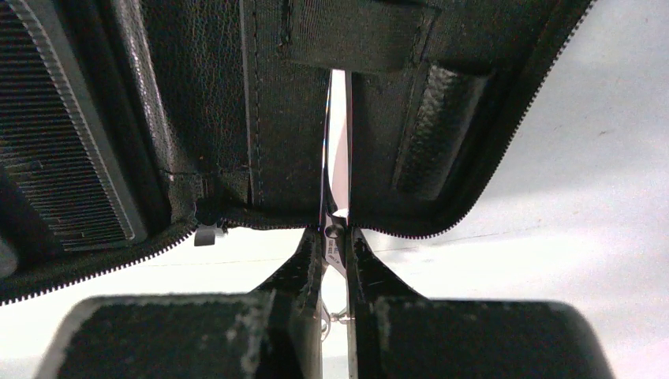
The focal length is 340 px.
<question>Verify: TCP axis passes within 0.6 in of the silver scissors. (yes/no)</question>
<answer>No</answer>
<question>What's the camera's distance to the silver scissors?</question>
<answer>5.0 in</answer>
